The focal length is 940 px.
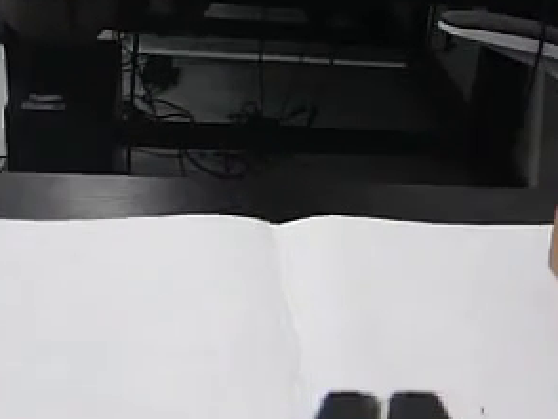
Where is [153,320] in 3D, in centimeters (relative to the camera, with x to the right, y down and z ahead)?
(-5.9, 5.3, 45.4)

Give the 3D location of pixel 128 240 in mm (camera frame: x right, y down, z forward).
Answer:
(-81, 17, 523)

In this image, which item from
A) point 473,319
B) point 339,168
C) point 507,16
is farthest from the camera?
point 339,168

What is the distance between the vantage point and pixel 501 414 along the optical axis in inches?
15.87

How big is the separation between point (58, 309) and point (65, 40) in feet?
3.526

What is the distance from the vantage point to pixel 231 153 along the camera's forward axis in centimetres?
213.9

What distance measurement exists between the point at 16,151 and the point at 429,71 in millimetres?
1564

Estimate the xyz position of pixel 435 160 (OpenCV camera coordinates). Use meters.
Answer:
(0.371, -0.116, 2.209)

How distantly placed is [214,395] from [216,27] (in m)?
2.427

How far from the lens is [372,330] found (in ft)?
1.497

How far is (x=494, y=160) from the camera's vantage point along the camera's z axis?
7.327 ft

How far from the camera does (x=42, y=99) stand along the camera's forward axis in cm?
156.3

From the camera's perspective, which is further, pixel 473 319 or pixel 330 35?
pixel 330 35

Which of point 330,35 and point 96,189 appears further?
point 330,35

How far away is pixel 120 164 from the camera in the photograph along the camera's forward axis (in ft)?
5.249

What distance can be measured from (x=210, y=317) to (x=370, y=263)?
4.08 inches

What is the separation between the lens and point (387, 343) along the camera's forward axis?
1.467ft

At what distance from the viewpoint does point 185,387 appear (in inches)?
16.09

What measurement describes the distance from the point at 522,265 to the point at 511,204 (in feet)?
0.286

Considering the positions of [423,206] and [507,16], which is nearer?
[423,206]

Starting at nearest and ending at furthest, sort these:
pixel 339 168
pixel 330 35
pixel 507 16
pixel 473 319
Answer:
1. pixel 473 319
2. pixel 507 16
3. pixel 339 168
4. pixel 330 35

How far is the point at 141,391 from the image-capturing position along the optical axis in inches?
15.93

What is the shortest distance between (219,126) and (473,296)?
1676mm
